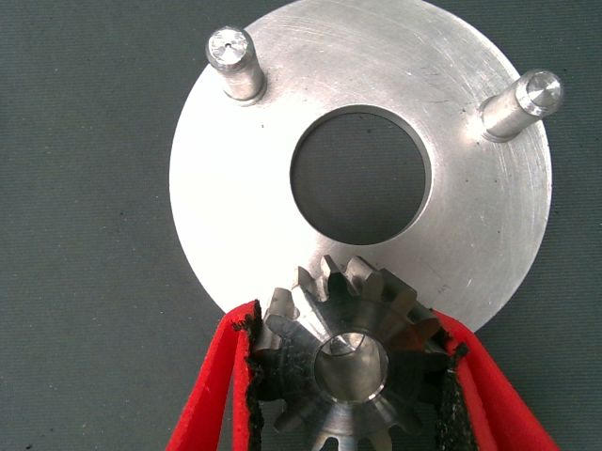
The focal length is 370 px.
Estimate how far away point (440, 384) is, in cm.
7.7
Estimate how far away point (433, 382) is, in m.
0.080
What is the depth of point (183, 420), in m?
0.064
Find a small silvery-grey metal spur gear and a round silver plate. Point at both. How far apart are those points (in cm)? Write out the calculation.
Small silvery-grey metal spur gear: pixel (318, 326), depth ≈ 7.6 cm
Round silver plate: pixel (400, 60), depth ≈ 12.7 cm
Gap across the image ≈ 8.5 cm
Depth gap = 12.7 − 7.6 = 5.1 cm
Straight-line distance = √(gap across the image² + depth gap²) = √(8.5² + 5.1²) = 9.9 cm
